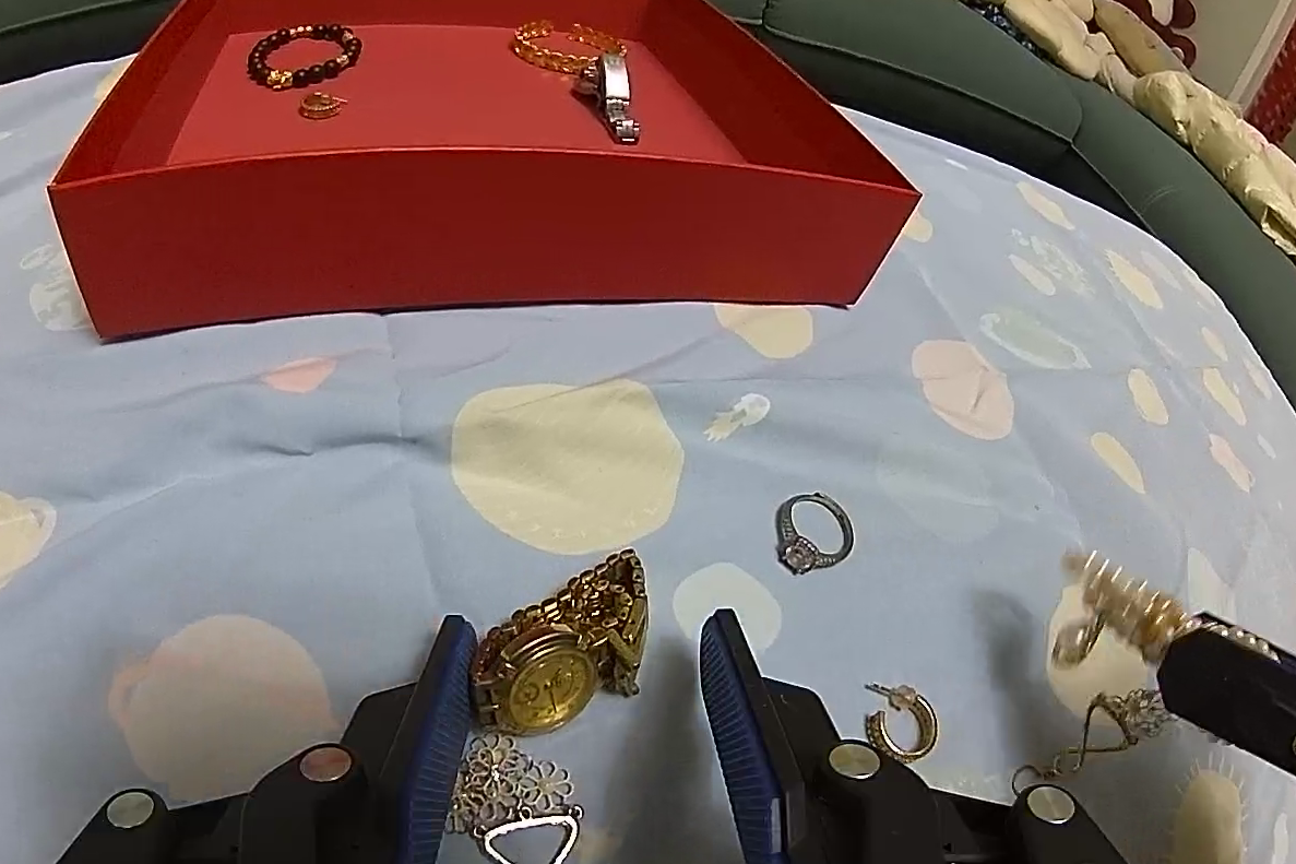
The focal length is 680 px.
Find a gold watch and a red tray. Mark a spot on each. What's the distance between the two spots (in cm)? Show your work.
Gold watch: at (567, 648), depth ≈ 11.7 cm
Red tray: at (464, 179), depth ≈ 14.2 cm
Offset across the image ≈ 10.0 cm
Depth offset = 14.2 − 11.7 = 2.5 cm
Straight-line distance = √(offset across the image² + depth offset²) = √(10.0² + 2.5²) = 10.3 cm
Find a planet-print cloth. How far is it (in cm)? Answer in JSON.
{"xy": [27, 569], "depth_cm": 10.8}
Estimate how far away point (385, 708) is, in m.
0.09
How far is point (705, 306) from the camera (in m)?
0.20
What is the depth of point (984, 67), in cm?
80.7
